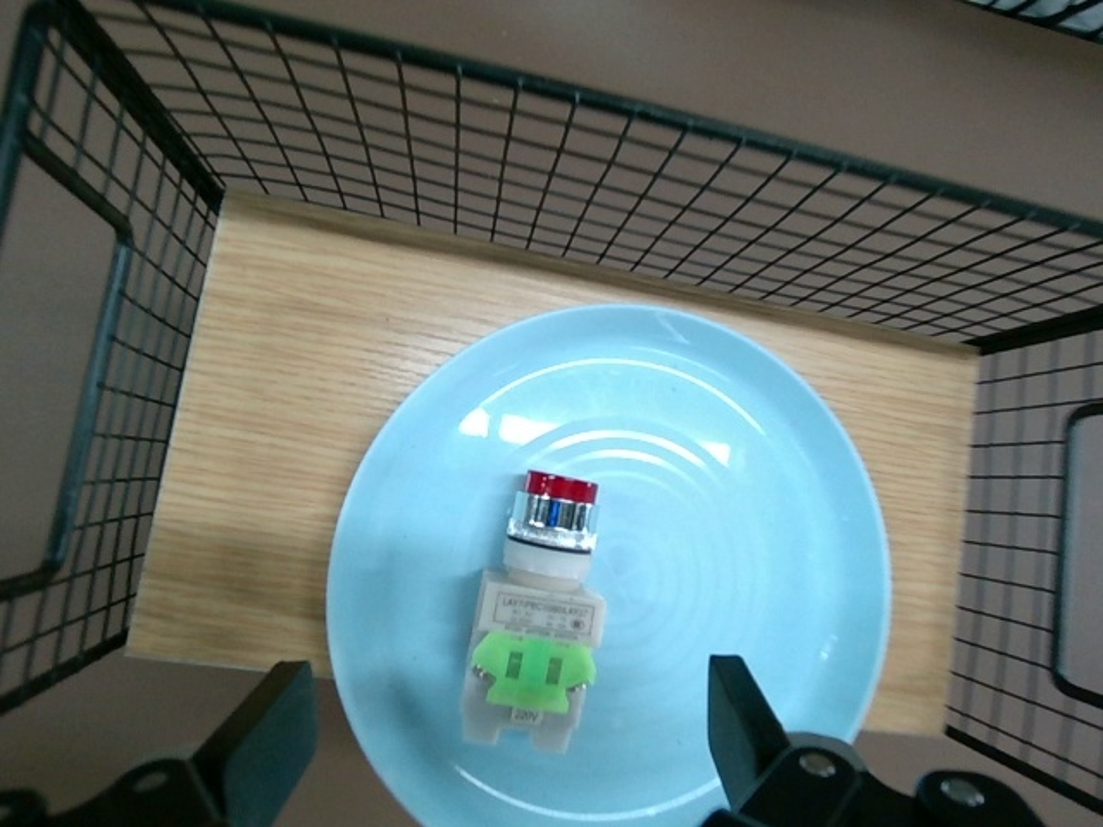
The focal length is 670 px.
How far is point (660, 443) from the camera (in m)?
0.230
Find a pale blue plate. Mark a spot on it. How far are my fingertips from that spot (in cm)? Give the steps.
Where the fingertips would meet: pixel (515, 673), depth ≈ 16.4 cm
Pale blue plate: pixel (741, 534), depth ≈ 23.3 cm
Ahead = object depth - fingertip depth = 23.3 - 16.4 = 6.9 cm
Right of the fingertips ≈ 7.5 cm
Down from the fingertips ≈ -2.2 cm
Straight-line distance = √(ahead² + right² + down²) = √(6.9² + 7.5² + (-2.2)²) = 10.4 cm
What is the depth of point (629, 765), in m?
0.219
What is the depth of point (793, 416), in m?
0.230
